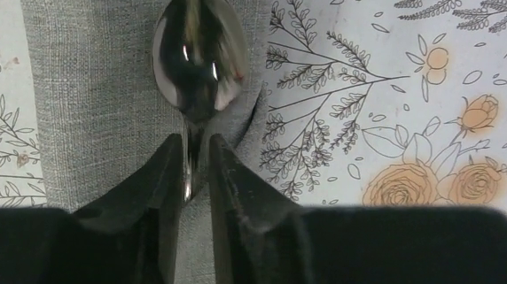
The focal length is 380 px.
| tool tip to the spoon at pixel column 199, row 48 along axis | 0.010 metres |
